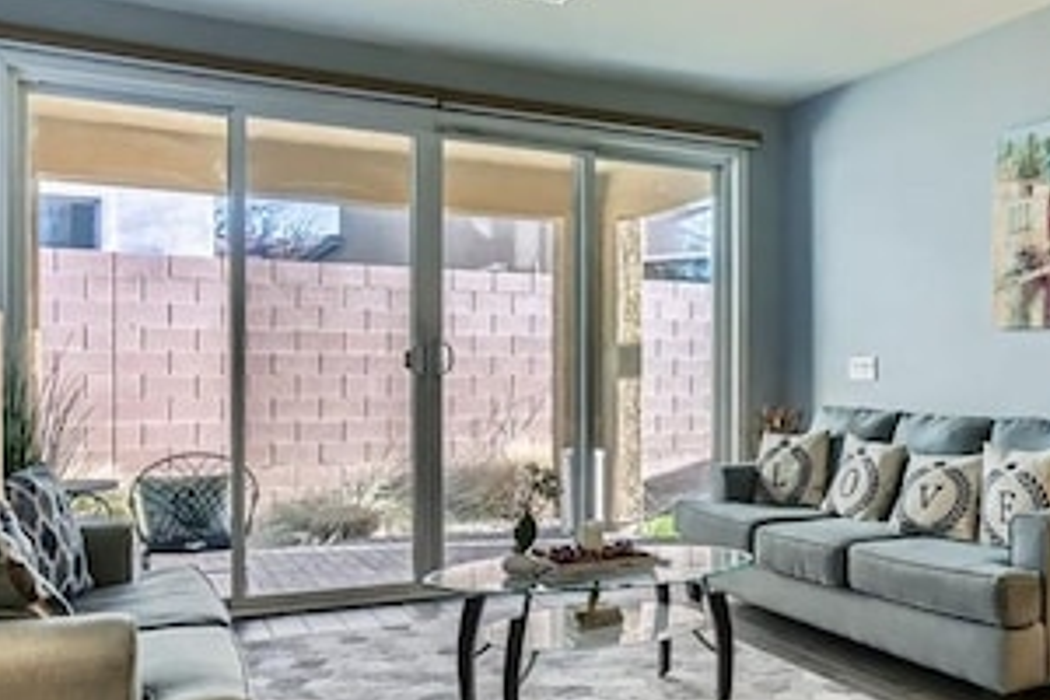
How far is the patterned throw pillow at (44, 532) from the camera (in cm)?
290.4
